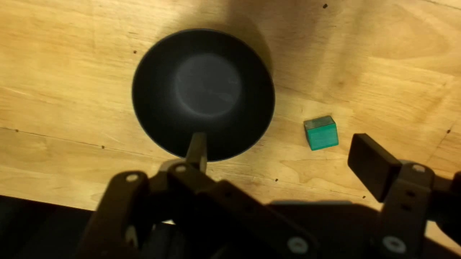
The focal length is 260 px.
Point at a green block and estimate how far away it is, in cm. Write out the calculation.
Position in the image: (322, 137)
Opposite edges: (318, 117), (325, 148)
Span in pixels = √((325 − 318)² + (148 − 117)²) = 32 px
Real span ≈ 4.8 cm
Distance from the camera = focal length × real span ÷ span in pixels = 260 × 4.8 ÷ 32 = 39.0 cm
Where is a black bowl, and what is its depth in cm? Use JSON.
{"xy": [209, 86], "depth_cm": 38.0}
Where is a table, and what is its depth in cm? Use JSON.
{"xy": [54, 72], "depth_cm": 38.0}
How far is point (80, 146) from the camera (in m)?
0.440
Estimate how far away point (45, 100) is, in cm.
40.4
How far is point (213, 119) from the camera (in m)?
0.400
